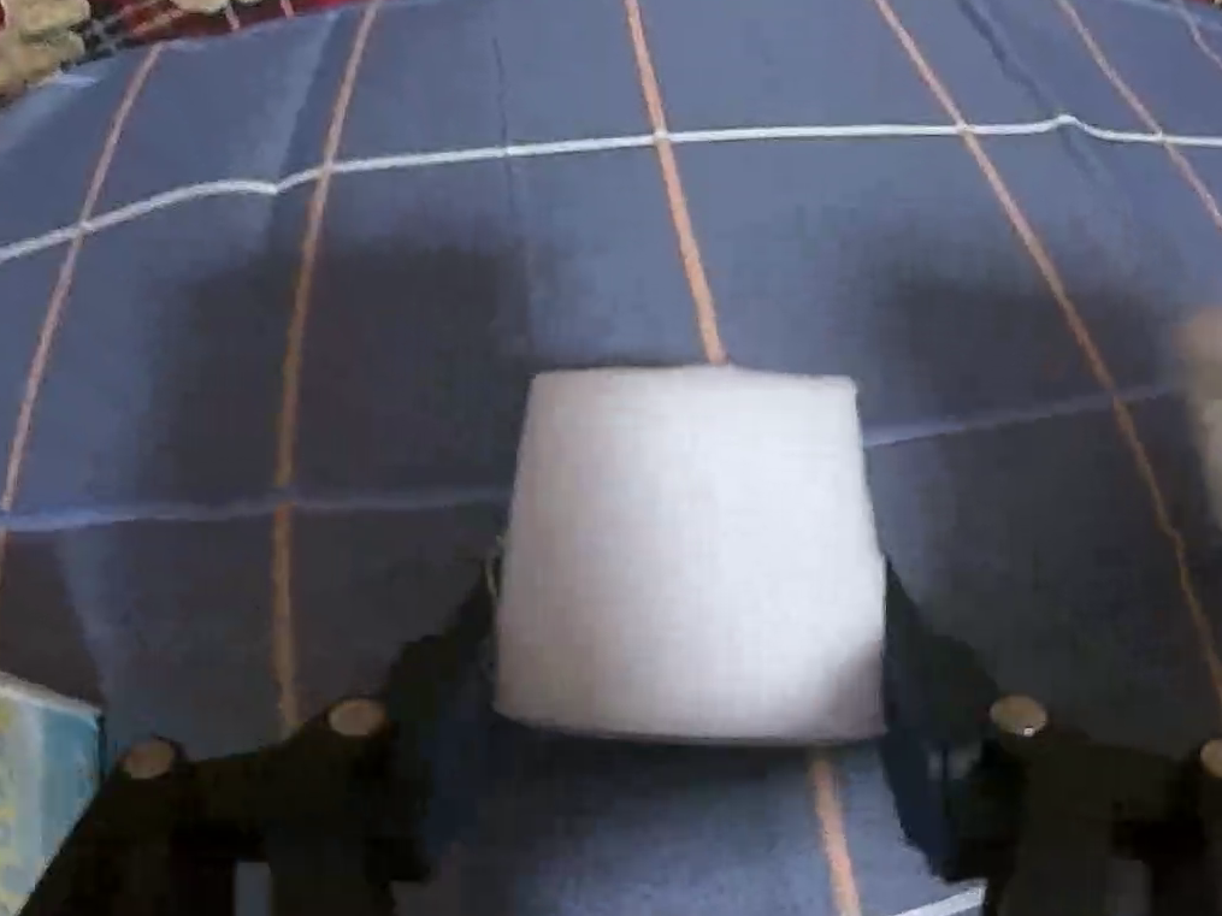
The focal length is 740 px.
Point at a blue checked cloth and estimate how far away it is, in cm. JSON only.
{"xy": [157, 383], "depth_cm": 13.9}
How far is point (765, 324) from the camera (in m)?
0.16
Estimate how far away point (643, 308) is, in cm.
15.7
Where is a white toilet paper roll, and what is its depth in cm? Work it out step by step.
Position in the image: (692, 567)
Edge pixels: (505, 552), (880, 556)
Size in pixels = √((880 − 505)² + (556 − 552)²) = 375 px
Real size ≈ 5.4 cm
Distance from the camera = focal length × real size ÷ size in pixels = 740 × 5.4 ÷ 375 = 10.7 cm
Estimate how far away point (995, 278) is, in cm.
16.7
